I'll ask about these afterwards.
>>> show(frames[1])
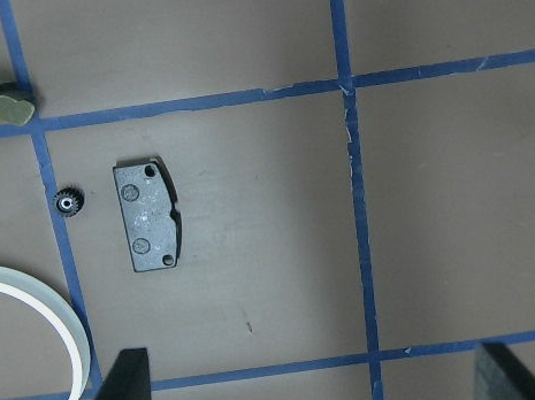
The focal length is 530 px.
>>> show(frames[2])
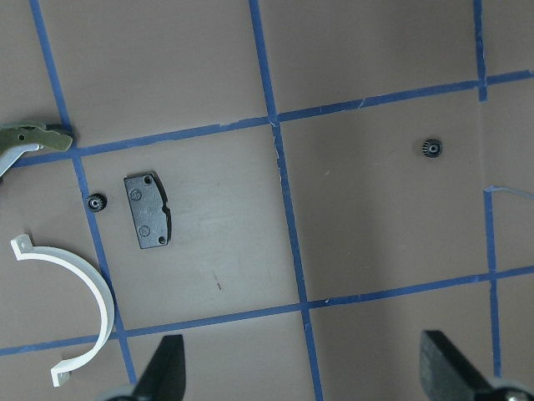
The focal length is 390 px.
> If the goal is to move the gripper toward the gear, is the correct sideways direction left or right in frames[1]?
left
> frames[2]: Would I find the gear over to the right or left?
right
